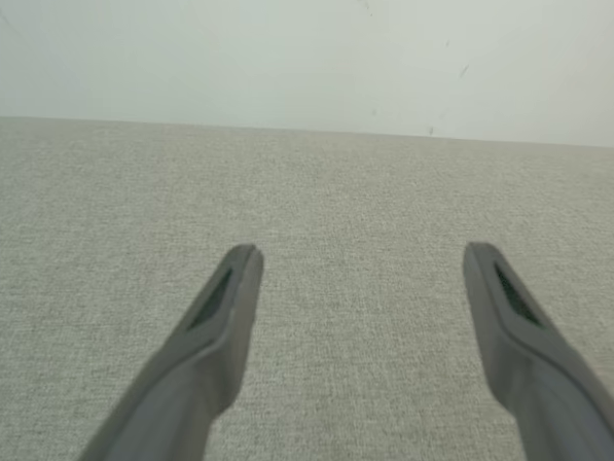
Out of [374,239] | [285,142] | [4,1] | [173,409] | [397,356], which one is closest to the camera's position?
[173,409]

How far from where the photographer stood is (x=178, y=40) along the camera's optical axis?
61.3 centimetres

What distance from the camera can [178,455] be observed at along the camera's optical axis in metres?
0.071

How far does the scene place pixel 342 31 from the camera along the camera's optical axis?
617 mm

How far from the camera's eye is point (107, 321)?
231 millimetres

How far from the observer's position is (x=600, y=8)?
23.93 inches

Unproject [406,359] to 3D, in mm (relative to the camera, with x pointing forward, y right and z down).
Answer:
(220, 43, 55)

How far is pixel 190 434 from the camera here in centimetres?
7.5

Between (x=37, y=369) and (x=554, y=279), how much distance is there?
244 mm

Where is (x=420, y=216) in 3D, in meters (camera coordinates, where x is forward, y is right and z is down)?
(0.307, 0.069, -0.009)

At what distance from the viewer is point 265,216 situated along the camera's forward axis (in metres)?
0.300

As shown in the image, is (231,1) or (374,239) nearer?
(374,239)

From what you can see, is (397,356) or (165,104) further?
(165,104)

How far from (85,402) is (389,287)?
13.9 cm

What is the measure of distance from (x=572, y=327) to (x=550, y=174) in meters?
0.164

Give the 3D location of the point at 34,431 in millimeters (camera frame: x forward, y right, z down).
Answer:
(190, -95, 70)

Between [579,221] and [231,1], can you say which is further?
[231,1]

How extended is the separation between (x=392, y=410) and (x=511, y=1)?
0.582 metres

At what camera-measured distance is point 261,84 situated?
2.142ft

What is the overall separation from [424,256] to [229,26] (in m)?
0.452

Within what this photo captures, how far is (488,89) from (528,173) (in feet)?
1.127

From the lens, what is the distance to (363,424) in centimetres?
19.7

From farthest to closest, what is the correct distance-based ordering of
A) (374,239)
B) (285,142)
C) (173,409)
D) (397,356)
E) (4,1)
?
(4,1), (285,142), (374,239), (397,356), (173,409)
